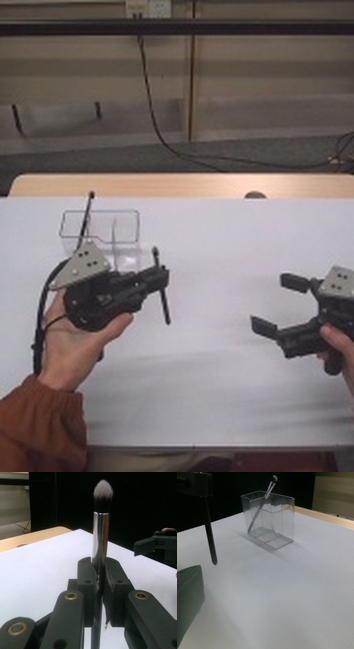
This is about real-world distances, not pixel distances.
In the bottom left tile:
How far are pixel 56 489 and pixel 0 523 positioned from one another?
676 millimetres

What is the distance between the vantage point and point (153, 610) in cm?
6.1

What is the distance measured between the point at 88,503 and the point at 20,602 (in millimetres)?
1062

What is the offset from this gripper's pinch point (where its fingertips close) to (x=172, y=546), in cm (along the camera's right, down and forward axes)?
(12.9, -2.9, 14.7)

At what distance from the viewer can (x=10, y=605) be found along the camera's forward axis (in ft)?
0.876

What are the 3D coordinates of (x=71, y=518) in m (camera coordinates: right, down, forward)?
(-0.145, -0.360, 1.379)

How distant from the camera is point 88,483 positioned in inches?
45.29

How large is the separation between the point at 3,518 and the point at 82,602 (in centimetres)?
176.1

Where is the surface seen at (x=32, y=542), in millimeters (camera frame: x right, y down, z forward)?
(-185, -60, 522)

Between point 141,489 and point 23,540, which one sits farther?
point 141,489

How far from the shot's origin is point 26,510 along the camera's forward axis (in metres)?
1.737

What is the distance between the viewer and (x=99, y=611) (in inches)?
3.90

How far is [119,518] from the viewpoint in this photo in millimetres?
1077

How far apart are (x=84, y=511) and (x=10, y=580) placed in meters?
1.037

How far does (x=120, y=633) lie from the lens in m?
0.265

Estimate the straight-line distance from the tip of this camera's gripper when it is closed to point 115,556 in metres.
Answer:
0.397

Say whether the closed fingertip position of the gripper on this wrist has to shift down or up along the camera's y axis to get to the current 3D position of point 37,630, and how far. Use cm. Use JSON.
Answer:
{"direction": "down", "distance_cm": 1.9}

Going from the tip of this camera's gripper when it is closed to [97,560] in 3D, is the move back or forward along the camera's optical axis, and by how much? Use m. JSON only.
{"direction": "back", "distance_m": 0.024}

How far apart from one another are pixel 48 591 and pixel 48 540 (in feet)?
0.787

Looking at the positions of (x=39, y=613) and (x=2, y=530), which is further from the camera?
(x=2, y=530)

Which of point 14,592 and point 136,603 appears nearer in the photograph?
point 136,603

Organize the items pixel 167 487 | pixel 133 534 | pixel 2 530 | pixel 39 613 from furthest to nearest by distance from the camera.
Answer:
pixel 2 530 → pixel 133 534 → pixel 167 487 → pixel 39 613

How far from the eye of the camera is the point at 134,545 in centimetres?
27.1

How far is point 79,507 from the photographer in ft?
4.195

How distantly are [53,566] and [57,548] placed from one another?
9.6 cm

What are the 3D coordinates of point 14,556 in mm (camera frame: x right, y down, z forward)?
(-188, -10, 397)

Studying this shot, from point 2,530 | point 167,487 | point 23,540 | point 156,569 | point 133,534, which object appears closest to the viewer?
point 156,569
